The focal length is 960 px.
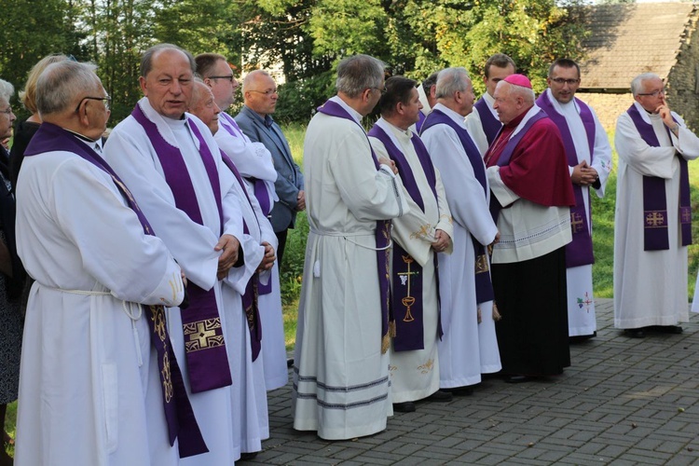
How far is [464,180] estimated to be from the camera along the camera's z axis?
6777mm

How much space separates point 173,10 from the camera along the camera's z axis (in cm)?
3303

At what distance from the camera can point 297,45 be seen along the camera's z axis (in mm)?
38219

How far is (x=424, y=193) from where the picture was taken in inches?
252

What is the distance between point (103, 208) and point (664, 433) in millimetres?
3725

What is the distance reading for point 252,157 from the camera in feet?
20.4

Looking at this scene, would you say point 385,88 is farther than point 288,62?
No

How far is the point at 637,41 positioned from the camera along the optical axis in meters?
36.8

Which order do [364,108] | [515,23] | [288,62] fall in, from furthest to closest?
1. [288,62]
2. [515,23]
3. [364,108]

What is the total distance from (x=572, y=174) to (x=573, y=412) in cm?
247

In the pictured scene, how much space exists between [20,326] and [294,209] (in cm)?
279

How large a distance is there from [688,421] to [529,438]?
1108 millimetres

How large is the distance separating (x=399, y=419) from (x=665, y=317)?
3.62 metres

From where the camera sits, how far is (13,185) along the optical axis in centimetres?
488

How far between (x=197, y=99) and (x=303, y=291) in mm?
1378

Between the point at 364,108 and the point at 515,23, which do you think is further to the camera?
the point at 515,23

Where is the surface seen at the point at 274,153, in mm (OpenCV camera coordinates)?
(-564, -599, 7219)

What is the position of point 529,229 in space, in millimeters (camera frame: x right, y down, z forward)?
(1347, -24, 7172)

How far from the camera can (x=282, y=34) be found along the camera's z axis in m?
38.4

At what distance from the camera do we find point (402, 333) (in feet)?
20.9

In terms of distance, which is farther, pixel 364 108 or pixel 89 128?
pixel 364 108

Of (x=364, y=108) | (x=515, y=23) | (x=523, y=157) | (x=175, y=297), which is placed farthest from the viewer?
(x=515, y=23)

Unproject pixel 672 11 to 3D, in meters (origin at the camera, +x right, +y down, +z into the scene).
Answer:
(12.63, -8.66, 37.56)
